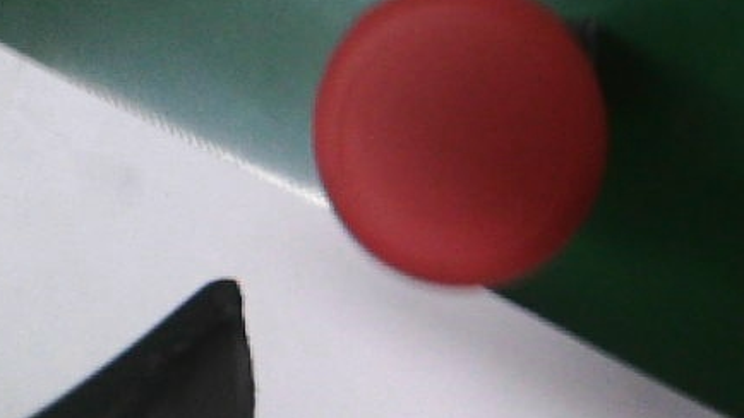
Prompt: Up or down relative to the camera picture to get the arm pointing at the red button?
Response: up

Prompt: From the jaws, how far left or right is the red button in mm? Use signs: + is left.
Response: +6

